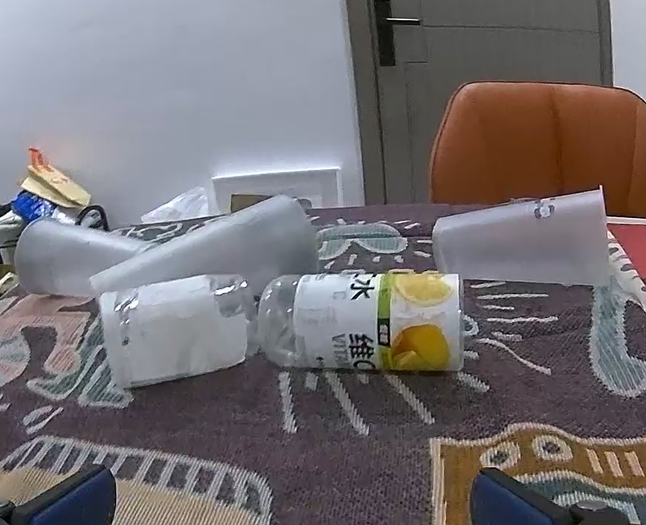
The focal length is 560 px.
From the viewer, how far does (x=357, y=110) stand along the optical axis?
1.853m

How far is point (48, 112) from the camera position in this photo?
1.964 m

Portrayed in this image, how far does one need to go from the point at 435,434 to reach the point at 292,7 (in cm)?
174.4

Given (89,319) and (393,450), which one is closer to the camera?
(393,450)

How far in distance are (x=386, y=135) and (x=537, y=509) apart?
184.8 cm

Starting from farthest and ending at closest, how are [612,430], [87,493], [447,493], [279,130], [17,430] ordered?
[279,130]
[17,430]
[612,430]
[447,493]
[87,493]

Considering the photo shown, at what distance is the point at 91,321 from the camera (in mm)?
473

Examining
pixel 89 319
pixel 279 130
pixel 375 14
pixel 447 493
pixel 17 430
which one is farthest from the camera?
pixel 279 130

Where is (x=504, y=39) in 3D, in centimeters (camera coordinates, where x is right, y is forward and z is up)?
(60.7, 169.9, 75.8)

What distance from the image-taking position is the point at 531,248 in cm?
44.6

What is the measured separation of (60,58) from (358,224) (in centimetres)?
178.5

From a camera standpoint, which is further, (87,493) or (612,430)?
(612,430)

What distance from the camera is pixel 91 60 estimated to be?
187.3 cm

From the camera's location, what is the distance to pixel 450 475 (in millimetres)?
263

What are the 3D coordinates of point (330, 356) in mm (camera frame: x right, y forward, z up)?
(5, 349, -59)

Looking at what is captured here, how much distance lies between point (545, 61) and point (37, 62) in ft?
6.075

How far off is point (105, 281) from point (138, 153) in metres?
1.711

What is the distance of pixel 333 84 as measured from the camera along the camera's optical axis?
72.07 inches

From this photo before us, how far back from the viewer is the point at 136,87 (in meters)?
1.901

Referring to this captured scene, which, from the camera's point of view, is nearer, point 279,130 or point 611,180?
point 611,180

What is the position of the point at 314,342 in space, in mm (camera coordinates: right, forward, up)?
(-5, 347, -50)

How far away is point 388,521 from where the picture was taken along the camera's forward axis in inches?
9.39

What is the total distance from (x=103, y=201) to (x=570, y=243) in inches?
77.86
